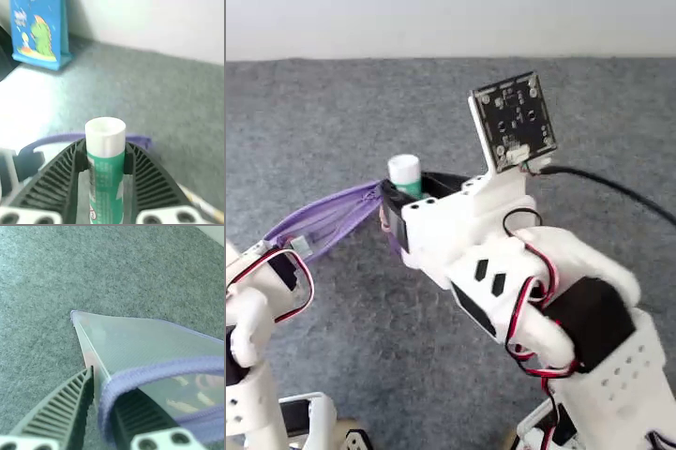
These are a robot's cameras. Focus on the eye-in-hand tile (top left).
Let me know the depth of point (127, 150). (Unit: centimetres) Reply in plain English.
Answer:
Maybe 12.2 cm.
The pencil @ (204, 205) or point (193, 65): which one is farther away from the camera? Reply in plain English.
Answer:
Point (193, 65), I'd say.
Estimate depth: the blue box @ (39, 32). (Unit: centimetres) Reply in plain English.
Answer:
Depth: 60.0 cm.
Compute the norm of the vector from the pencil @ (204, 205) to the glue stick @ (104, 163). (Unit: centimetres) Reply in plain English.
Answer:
~26.3 cm
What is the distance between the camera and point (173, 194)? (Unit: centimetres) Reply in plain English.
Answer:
I'd estimate 8.6 cm.
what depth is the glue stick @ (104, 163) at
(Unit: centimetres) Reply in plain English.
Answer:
11.6 cm.
